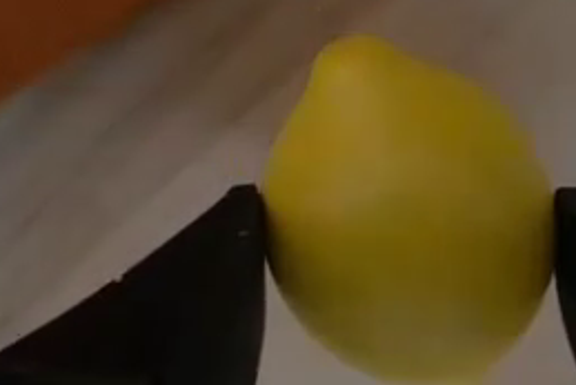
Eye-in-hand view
What's the depth to the lemon?
[1] 0.19 m [2] 0.39 m [3] 0.09 m
[3] 0.09 m
Do you know how wide the lemon is?
[1] 0.04 m [2] 0.03 m
[1] 0.04 m
